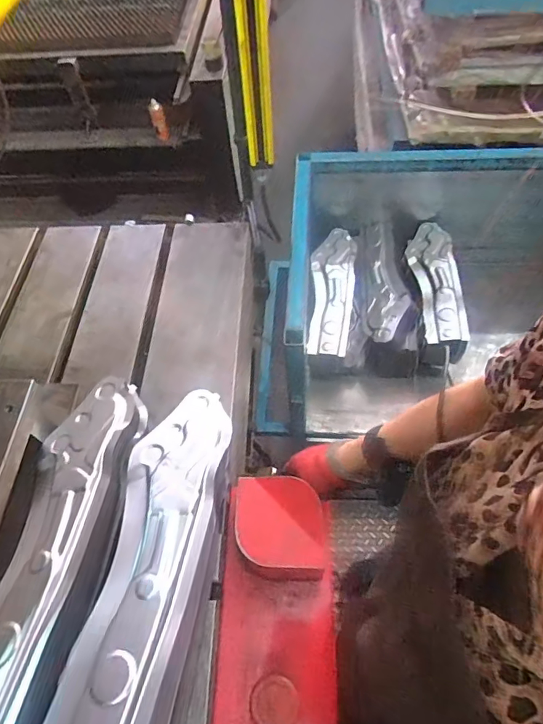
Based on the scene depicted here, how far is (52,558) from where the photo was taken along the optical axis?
20.34 inches

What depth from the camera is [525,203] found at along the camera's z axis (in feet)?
4.211

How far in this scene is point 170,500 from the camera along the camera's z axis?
0.569 meters

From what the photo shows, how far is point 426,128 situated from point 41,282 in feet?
5.235

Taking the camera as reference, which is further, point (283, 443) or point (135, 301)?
point (283, 443)

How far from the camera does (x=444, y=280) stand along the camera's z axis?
1228mm

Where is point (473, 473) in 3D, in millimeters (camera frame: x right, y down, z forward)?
(137, 75, 311)

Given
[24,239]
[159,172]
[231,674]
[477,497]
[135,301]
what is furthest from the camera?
[159,172]

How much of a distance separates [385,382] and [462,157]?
0.616 meters

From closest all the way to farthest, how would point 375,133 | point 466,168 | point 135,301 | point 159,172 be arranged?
point 135,301, point 466,168, point 375,133, point 159,172

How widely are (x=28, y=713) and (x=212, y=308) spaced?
2.209ft

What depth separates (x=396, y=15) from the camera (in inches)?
83.58

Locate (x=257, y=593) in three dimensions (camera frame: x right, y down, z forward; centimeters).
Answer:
(-1.9, 32.3, 64.1)

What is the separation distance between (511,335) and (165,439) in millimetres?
1106

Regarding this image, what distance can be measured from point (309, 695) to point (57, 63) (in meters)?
2.599

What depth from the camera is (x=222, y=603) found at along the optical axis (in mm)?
634

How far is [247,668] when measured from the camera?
0.591 m

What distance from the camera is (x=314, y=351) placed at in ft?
3.892

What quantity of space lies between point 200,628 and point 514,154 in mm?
1262

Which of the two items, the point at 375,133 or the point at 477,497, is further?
the point at 375,133

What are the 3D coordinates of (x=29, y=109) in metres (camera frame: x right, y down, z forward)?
(-1.182, -1.230, 2.244)

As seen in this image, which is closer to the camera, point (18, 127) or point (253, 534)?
point (253, 534)

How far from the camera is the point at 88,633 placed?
46.6 cm
